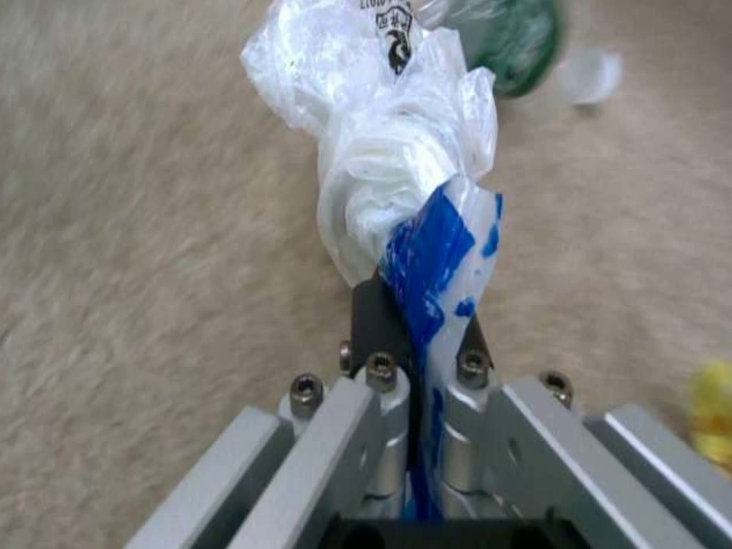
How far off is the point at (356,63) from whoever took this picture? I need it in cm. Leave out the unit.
16.1
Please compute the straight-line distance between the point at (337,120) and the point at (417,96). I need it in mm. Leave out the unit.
34
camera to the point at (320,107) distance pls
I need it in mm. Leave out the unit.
161
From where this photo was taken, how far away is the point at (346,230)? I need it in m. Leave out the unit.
0.152
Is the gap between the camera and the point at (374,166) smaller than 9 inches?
yes
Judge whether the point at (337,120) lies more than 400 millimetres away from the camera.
no
